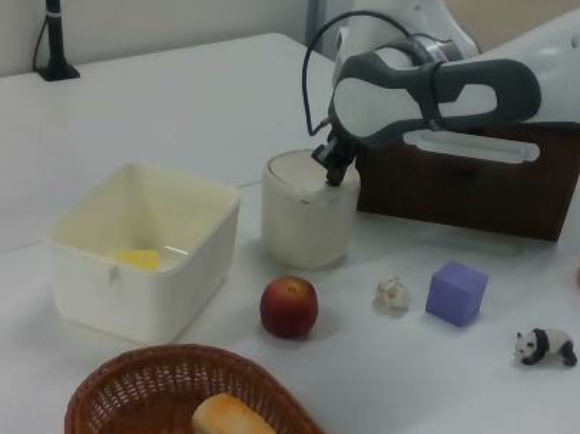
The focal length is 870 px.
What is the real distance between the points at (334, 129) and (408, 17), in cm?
21.4
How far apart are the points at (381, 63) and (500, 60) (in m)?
0.152
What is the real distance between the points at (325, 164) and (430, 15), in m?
0.266
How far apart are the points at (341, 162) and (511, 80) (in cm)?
43.2
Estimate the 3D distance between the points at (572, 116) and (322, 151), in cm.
41.8
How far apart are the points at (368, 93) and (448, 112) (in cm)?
9.8
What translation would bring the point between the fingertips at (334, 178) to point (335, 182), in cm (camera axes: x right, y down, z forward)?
0.2, 0.7, -0.9
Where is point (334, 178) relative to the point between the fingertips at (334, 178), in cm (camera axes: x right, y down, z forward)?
-0.1, 0.2, -2.2
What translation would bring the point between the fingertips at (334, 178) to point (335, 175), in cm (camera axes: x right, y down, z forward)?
0.1, -0.2, -2.6
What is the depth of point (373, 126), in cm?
91.5
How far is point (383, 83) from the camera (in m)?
0.886
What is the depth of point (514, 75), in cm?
77.7
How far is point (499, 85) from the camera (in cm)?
78.8
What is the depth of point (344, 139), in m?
1.138
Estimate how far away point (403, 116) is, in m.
0.883
